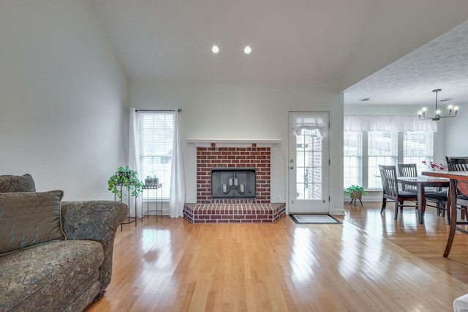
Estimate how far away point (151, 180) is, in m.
4.070
